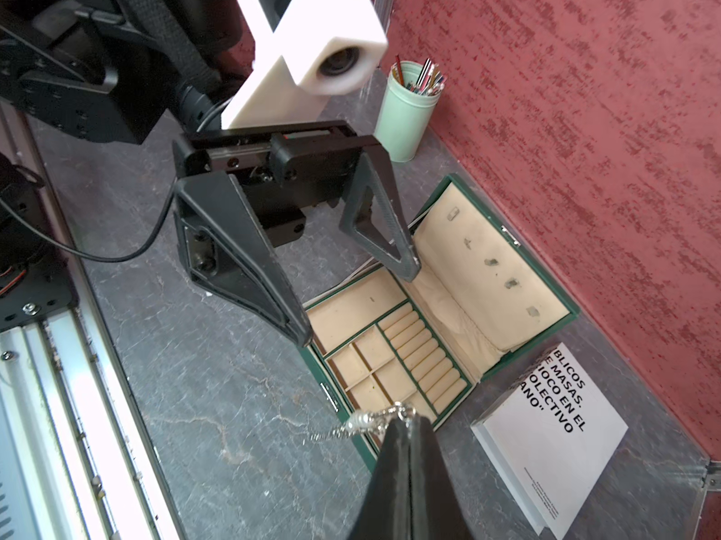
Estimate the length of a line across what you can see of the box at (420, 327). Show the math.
Real size: about 30.1 cm
Endpoints: (333, 407), (517, 240)
Size in the image = sqrt((517 - 333)^2 + (407 - 240)^2) = 248 px
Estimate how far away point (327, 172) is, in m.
0.185
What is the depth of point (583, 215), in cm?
62.0
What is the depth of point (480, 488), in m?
0.433
